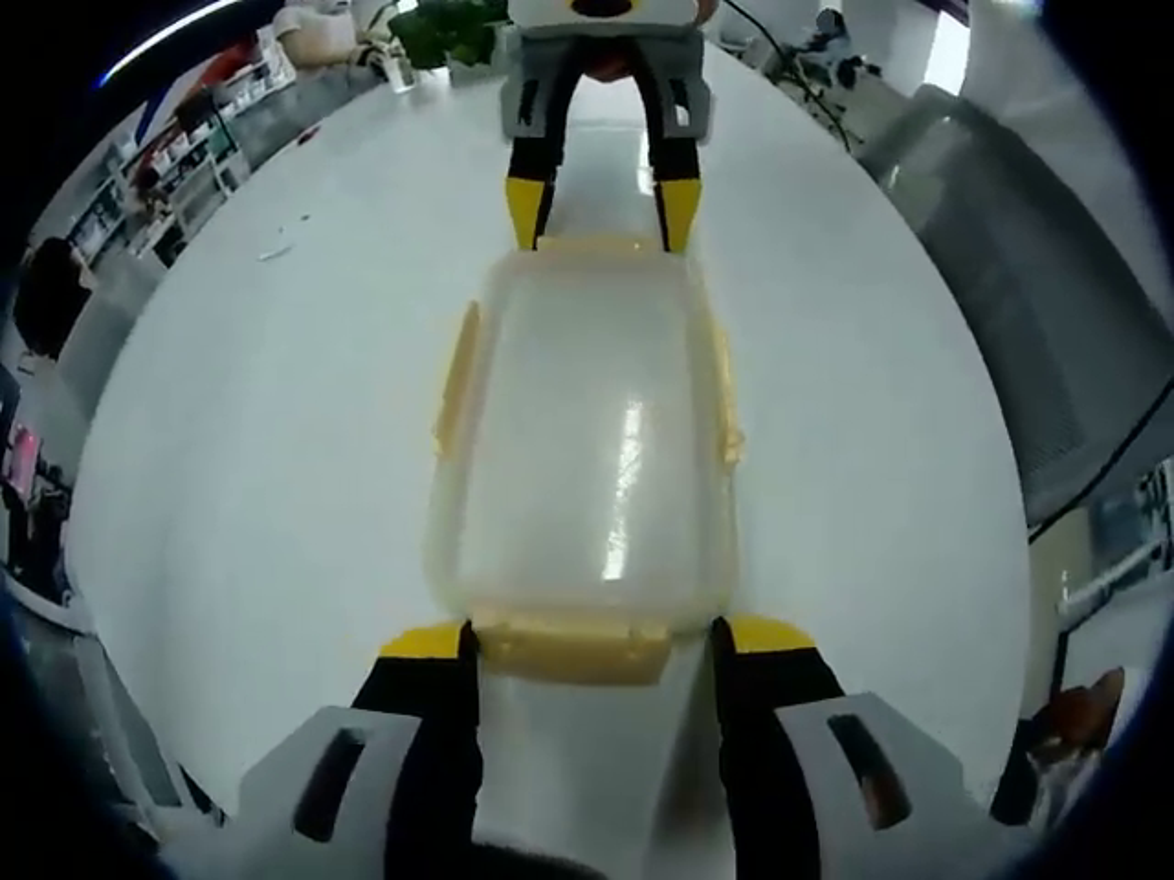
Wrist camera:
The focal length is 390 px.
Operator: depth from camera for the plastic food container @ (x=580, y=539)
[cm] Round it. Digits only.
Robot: 13
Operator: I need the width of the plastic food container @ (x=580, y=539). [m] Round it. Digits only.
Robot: 0.12
